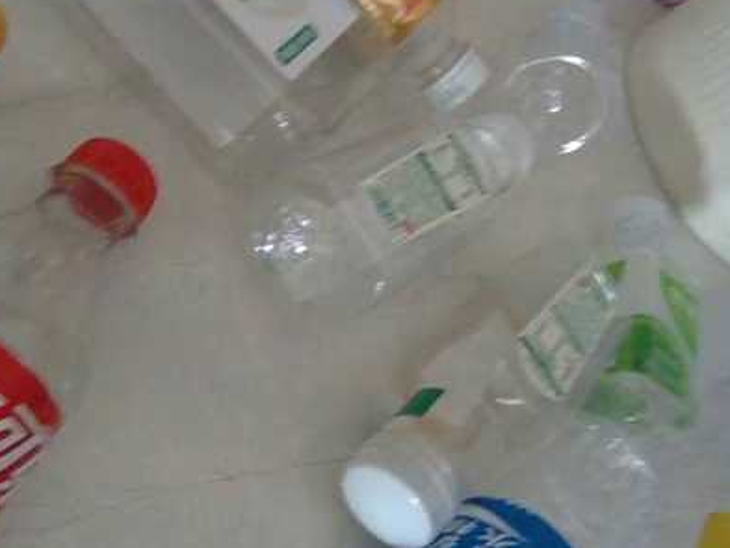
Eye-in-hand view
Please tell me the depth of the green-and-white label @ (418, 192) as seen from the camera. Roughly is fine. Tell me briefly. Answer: 28 centimeters.
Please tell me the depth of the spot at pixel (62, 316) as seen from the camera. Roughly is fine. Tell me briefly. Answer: 19 centimeters.
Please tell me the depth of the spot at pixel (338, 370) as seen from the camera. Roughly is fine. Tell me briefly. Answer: 30 centimeters.
